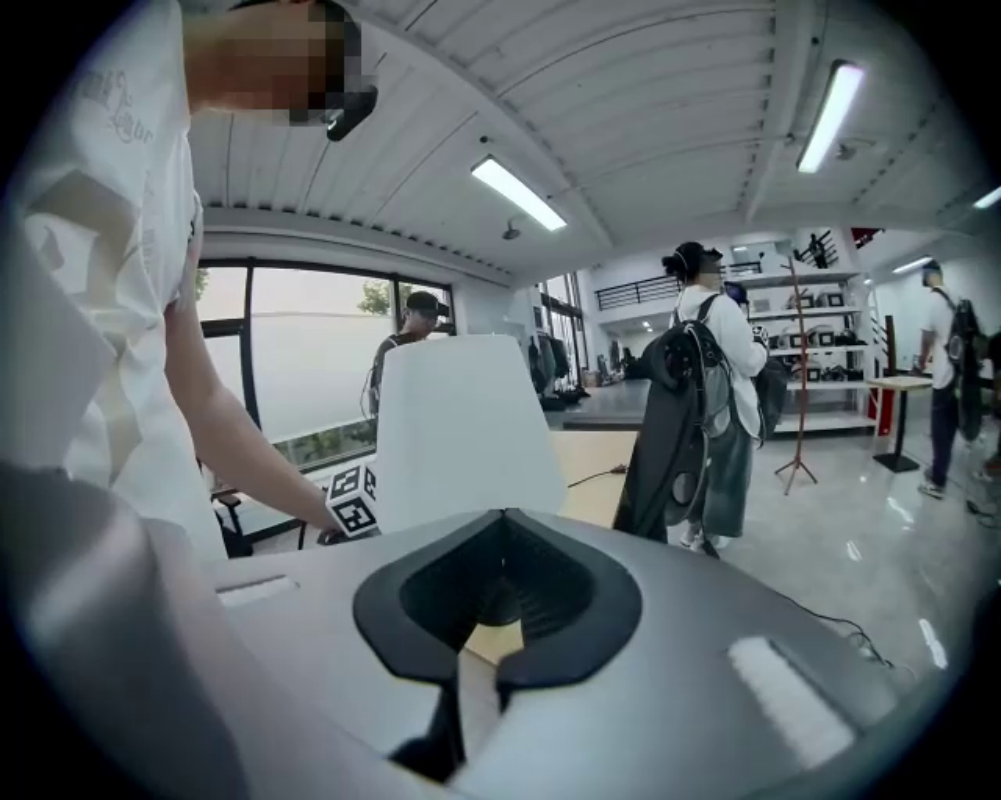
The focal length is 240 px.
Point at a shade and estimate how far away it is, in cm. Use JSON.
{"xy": [462, 432], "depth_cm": 18.2}
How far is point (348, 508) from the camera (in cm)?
27.9
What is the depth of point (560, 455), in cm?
86.5
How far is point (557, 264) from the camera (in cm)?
360.0
